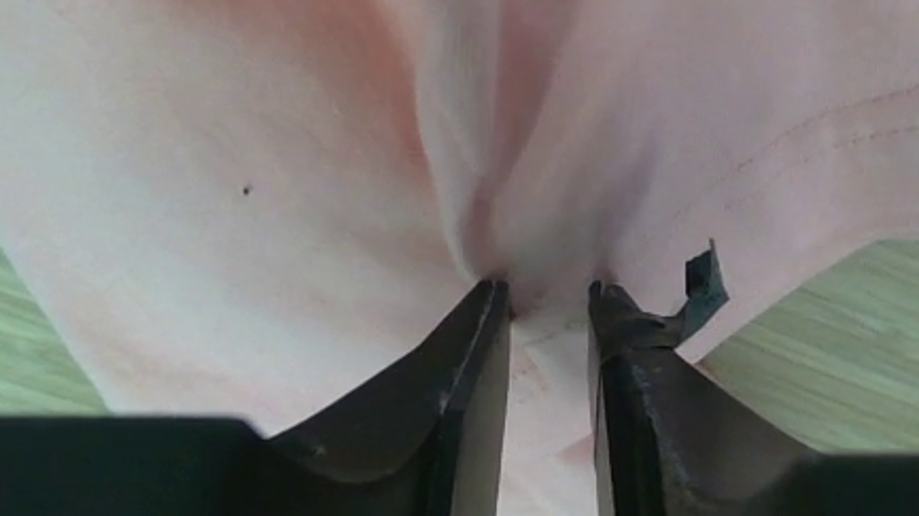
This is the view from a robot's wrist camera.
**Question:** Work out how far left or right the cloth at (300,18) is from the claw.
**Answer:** Around 4.2 cm to the left.

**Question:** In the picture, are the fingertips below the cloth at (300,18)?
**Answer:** Yes.

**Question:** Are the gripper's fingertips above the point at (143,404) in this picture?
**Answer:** Yes.

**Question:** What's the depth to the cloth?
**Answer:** About 14.1 cm.

